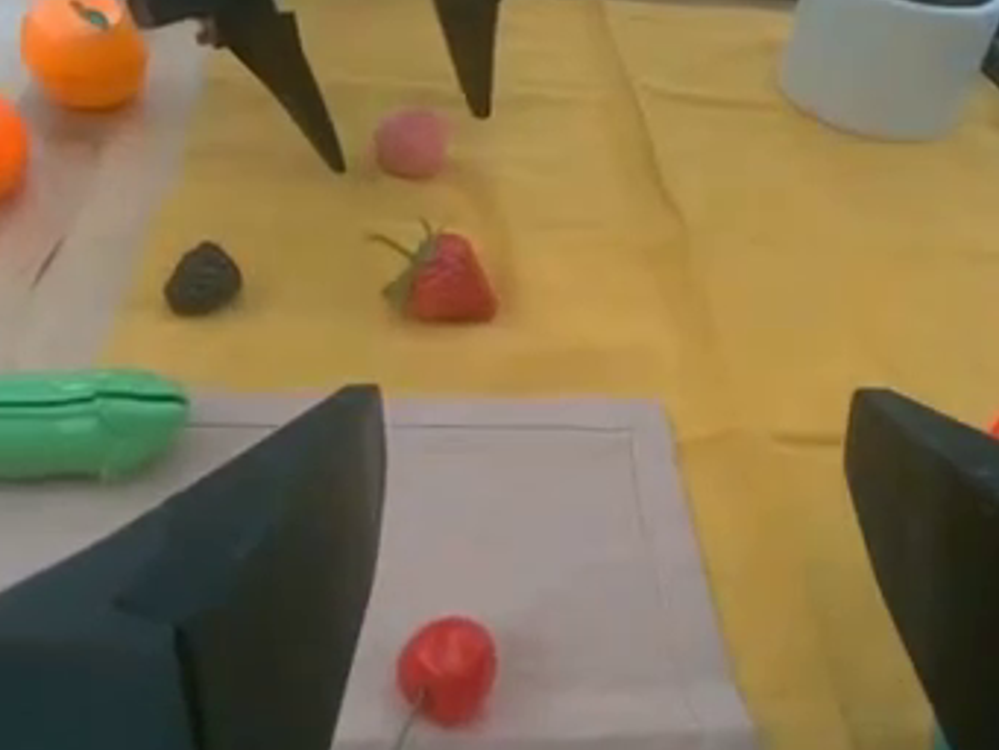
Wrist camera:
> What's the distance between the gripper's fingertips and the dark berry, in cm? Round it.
26 centimeters
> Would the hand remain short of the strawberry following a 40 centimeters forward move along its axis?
No
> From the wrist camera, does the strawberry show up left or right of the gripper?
Left
